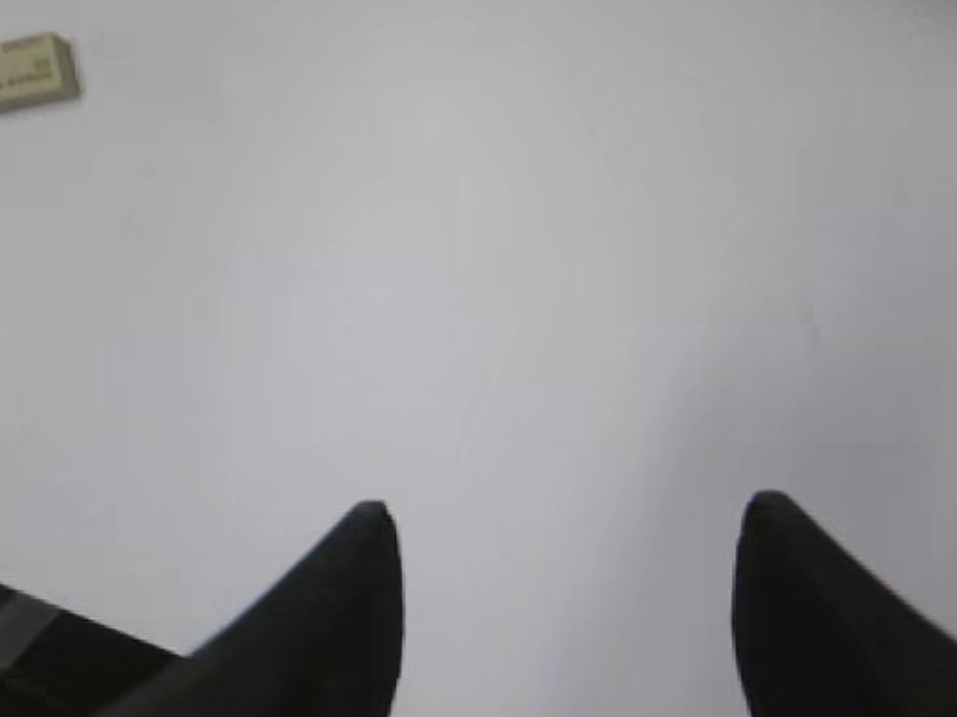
Estimate the camera's range to the small yellow eraser. Report lengths in m. Tell me briefly.
Answer: The z-distance from the camera to the small yellow eraser is 0.317 meters.
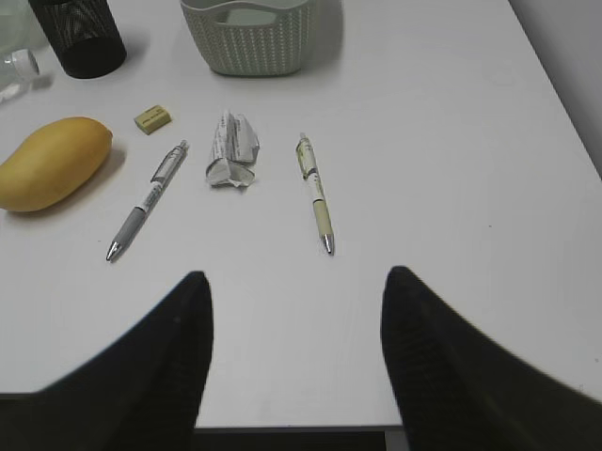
Estimate the camera's range to the eraser. Report lengths in m. Tell me briefly.
Answer: The z-distance from the camera to the eraser is 0.492 meters.
